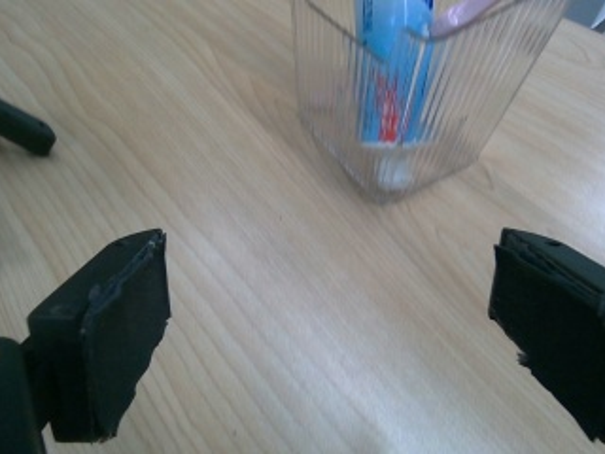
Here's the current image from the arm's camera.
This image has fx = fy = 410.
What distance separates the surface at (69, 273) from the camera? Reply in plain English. It's about 0.21 meters away.
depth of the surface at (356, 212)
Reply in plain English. Somewhere near 0.24 meters.
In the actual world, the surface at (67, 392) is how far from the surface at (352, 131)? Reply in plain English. My estimate is 0.20 meters.
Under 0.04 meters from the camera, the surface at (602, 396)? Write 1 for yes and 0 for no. 0
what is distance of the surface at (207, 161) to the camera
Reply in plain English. Roughly 0.26 meters.
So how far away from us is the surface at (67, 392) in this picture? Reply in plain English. I'd estimate 0.06 meters.
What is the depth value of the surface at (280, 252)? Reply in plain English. Somewhere near 0.22 meters.
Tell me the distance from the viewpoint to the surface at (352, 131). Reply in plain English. 0.23 meters from the camera.
